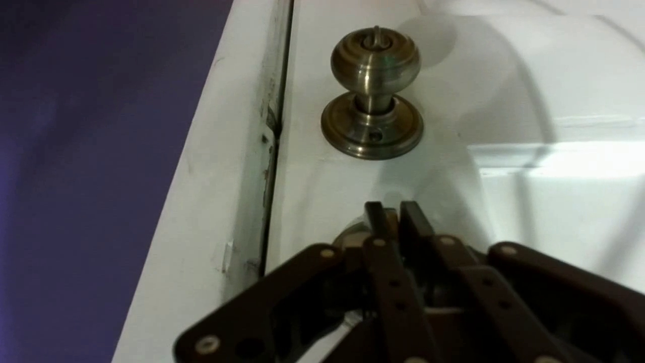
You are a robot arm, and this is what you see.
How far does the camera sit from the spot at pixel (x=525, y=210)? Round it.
0.23 m
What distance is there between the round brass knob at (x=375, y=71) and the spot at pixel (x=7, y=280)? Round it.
0.21 m
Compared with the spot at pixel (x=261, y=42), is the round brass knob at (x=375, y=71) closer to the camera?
yes
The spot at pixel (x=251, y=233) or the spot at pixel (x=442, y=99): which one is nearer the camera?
the spot at pixel (x=251, y=233)
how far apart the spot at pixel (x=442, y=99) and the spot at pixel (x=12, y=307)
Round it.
0.28 m
